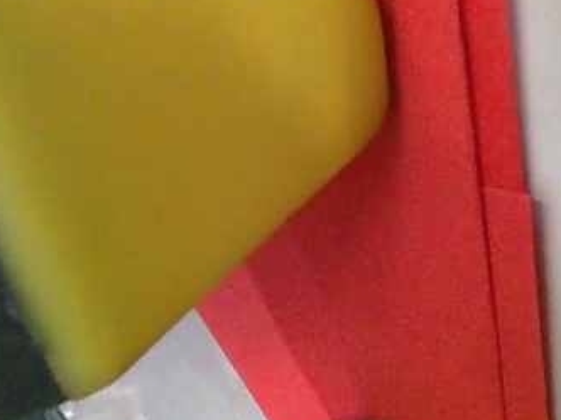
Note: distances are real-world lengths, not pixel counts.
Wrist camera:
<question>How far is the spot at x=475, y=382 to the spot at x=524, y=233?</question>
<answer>~0.8 inches</answer>
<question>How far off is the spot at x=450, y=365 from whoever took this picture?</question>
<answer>~2.9 inches</answer>
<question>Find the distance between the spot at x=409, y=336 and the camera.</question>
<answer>~3.0 inches</answer>
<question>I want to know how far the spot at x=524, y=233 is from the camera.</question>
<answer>~2.3 inches</answer>
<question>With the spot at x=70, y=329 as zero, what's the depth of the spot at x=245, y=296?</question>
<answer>~2.3 inches</answer>
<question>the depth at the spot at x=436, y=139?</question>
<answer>~2.5 inches</answer>
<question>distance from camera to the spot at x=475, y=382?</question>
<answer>~2.8 inches</answer>
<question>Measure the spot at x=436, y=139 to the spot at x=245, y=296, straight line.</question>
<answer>~2.1 inches</answer>
